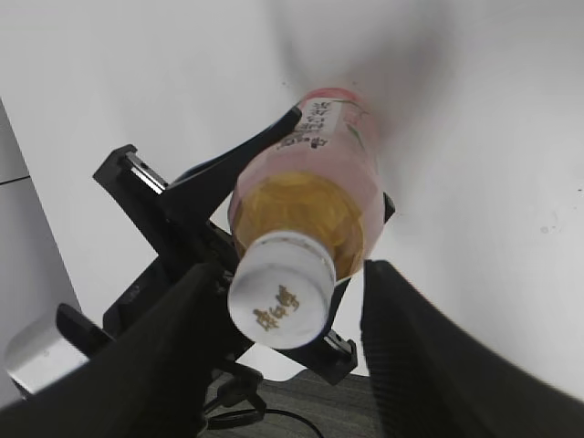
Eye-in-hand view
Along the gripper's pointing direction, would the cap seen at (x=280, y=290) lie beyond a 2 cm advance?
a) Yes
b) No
b

